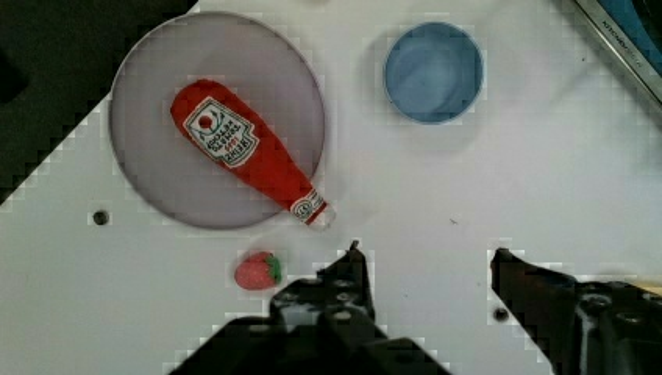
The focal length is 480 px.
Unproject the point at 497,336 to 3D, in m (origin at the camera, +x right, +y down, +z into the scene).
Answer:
(0.186, 0.180, 0.569)

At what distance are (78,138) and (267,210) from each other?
239 mm

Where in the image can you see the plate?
(156, 188)

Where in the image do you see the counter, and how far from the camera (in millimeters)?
(483, 194), 582 millimeters

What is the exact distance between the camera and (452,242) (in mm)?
577

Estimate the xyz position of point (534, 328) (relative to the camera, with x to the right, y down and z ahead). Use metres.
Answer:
(0.059, 0.044, 0.146)

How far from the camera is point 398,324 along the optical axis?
1.887ft

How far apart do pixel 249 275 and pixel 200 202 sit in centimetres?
10.0

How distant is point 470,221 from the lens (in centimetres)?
57.8

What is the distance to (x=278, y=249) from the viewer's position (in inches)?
22.73

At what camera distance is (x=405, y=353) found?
0.087 meters

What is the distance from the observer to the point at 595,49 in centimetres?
57.8

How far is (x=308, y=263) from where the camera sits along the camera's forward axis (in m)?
0.577

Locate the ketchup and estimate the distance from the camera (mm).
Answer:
(249, 153), 506 mm

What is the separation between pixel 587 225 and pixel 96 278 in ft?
1.910

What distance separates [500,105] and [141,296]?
1.576ft

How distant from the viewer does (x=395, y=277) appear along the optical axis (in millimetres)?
572
